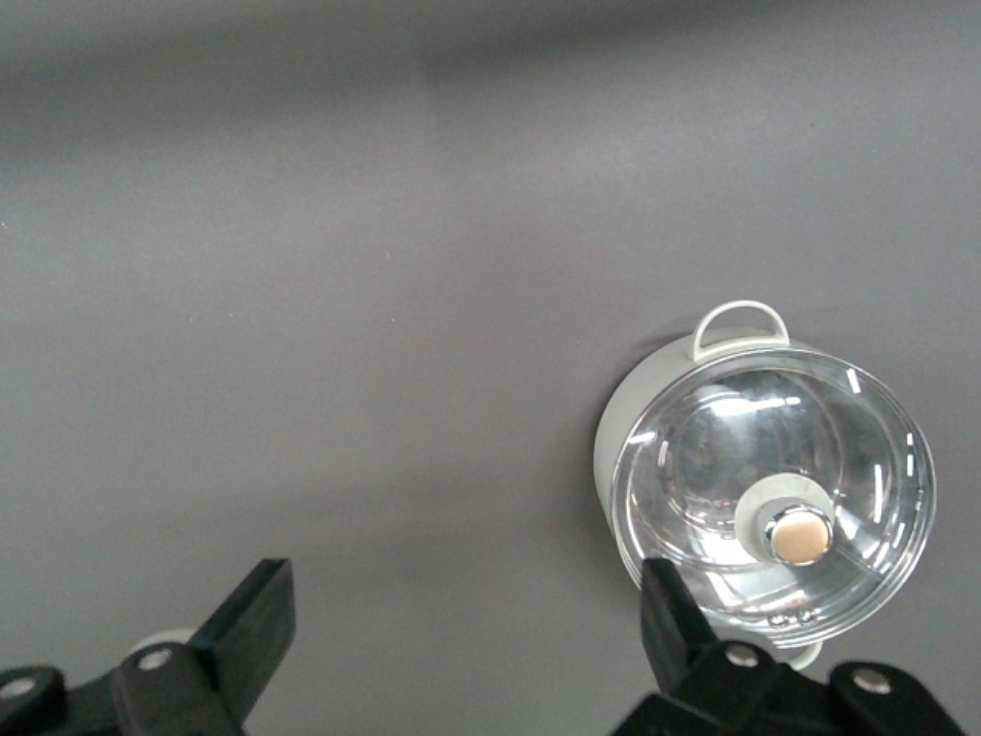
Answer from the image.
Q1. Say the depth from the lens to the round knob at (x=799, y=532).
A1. Seen from the camera, the round knob at (x=799, y=532) lies at a depth of 15.5 inches.

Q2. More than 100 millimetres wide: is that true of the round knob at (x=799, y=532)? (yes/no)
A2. no

